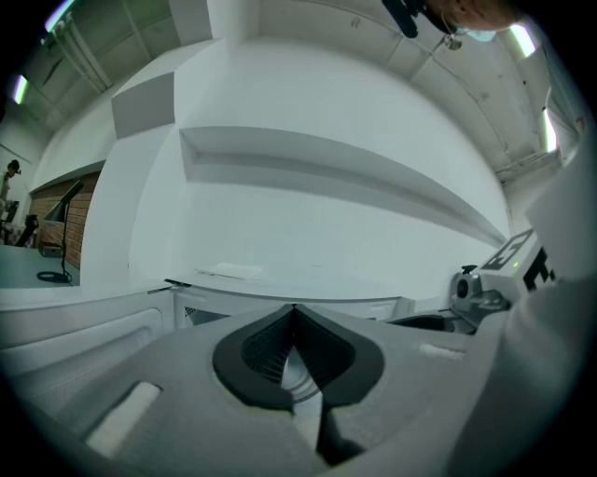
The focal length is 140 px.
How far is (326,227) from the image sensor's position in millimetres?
559

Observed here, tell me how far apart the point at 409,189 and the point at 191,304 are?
99.6cm

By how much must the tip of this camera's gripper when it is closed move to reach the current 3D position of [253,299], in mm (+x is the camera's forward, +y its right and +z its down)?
(53, -61, 27)

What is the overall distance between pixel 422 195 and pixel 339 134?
2.180ft

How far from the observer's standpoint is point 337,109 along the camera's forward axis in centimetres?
46.6

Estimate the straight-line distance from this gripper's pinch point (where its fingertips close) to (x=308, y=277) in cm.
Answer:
42.5

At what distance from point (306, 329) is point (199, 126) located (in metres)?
0.652

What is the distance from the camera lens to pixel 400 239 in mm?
610

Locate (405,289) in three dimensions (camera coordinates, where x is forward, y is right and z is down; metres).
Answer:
(0.578, 0.554, 0.272)

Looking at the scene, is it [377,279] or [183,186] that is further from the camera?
[377,279]

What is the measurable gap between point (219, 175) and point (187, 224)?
0.242m

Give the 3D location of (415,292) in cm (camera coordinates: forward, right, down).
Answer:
(58.7, 64.2, 30.4)

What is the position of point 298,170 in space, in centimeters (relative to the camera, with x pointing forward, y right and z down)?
(57.7, 1.4, -28.2)

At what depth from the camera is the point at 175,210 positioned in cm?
45.0

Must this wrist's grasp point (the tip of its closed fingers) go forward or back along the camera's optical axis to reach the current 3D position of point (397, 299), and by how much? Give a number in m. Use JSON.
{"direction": "forward", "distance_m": 0.079}

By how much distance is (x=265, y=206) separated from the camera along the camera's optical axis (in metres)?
0.536

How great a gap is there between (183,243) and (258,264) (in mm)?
318

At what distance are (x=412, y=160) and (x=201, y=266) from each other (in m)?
1.012

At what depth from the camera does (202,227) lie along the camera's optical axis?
48.8 cm

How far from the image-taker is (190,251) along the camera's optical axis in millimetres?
468

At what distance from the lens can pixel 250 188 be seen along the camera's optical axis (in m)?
0.537

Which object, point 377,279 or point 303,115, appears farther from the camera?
point 377,279

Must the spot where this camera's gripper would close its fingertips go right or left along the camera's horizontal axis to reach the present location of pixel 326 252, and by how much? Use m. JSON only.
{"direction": "right", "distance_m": 0.112}

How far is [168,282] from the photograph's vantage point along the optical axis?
0.132 meters
